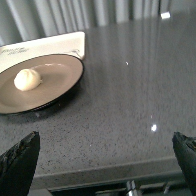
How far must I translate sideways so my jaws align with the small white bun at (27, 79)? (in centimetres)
14.2 centimetres to the left
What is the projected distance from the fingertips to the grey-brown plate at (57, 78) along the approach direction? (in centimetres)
28.1 centimetres
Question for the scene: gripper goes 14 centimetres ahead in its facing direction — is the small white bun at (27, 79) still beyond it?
yes
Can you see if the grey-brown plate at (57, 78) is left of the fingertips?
yes
